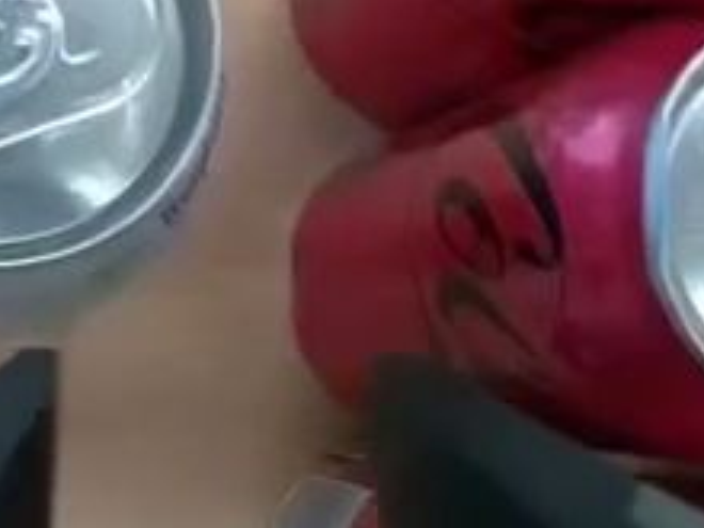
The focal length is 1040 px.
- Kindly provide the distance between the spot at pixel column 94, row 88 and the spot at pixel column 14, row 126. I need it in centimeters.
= 1
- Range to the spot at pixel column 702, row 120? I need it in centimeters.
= 14
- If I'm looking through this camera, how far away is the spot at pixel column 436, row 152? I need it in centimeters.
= 19
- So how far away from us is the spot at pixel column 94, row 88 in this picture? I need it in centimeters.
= 13
